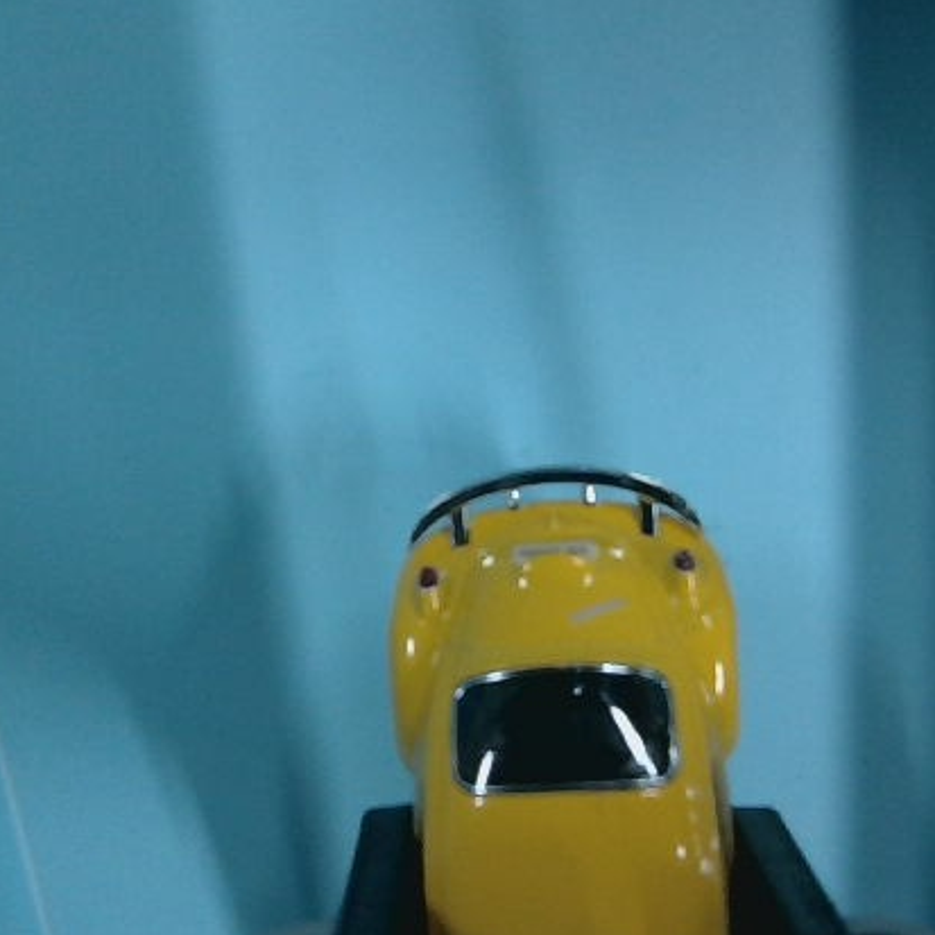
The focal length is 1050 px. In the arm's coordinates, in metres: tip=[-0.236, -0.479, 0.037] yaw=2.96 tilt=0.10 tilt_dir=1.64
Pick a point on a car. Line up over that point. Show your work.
Car: at (564, 630)
Going straight down, the gripper lands at: (568, 868)
Gap right in the picture ~ -0.002 m
Gap up in the picture ~ 0.044 m
Picture right, in the arm's axes = (cos(yaw), sin(yaw)) = (cos(2.96), sin(2.96)) = (-0.984, 0.181)
Picture up, in the arm's axes = (-sin(yaw), cos(yaw)) = (-0.181, -0.984)
Move = gap right * picture right + gap up * picture up = -0.002 * (-0.984, 0.181) + 0.044 * (-0.181, -0.984) = (-0.006, -0.044) m
Target = tip + move = (-0.236, -0.479) + (-0.006, -0.044) = (-0.242, -0.523) m
Distance to move = sqrt((-0.006)**2 + (-0.044)**2) = 0.044 m
Already lined up (within 0.02 m)? 0.044 >= 0.02, so no
